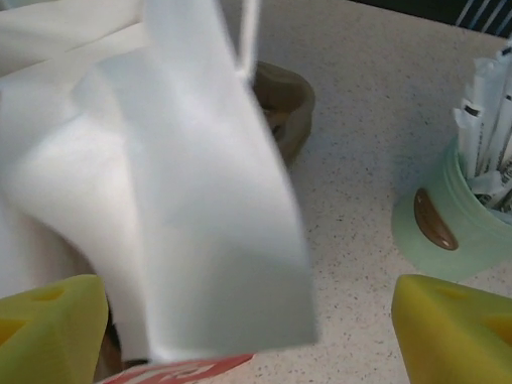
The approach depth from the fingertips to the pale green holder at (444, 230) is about 19.7 centimetres.
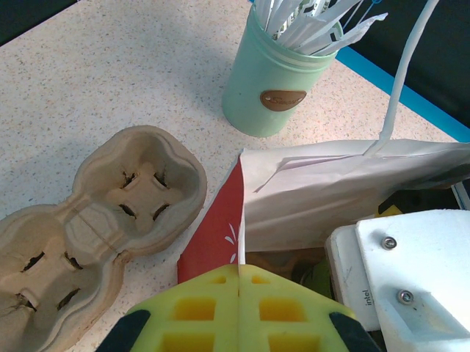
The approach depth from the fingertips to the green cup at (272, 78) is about 26.3 centimetres.
